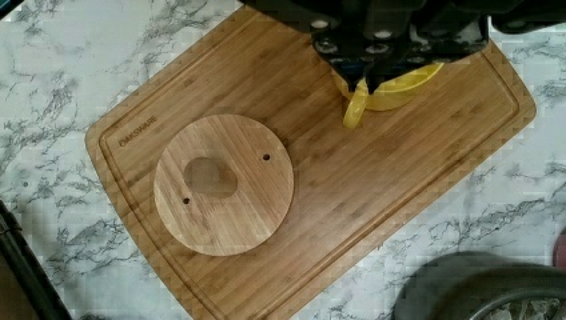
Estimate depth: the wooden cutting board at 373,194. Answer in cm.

41.9 cm.

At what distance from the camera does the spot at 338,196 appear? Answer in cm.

42.1 cm.

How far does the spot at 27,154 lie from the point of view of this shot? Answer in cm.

48.5 cm.

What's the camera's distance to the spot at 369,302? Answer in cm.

41.8 cm.

